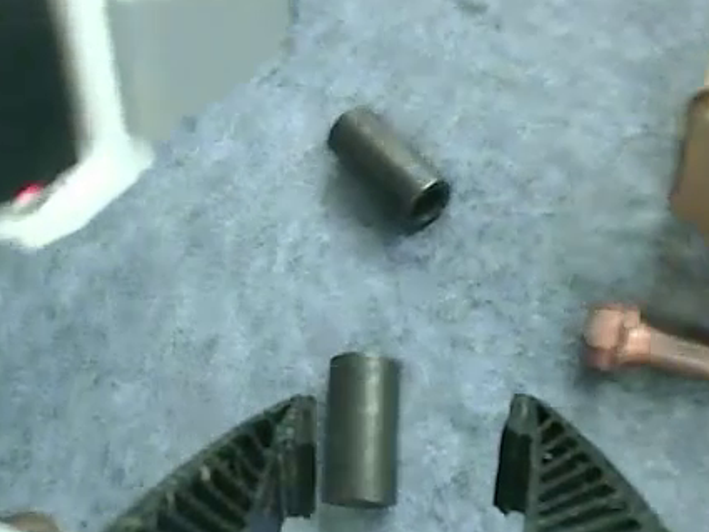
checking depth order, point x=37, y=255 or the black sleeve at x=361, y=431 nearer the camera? The black sleeve at x=361, y=431.
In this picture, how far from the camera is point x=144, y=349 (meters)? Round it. 0.21 m.
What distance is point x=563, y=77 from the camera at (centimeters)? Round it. 21 cm.
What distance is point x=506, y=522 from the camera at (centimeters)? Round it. 17 cm.
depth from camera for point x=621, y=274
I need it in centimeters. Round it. 18 cm.
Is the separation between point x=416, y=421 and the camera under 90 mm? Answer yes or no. No.
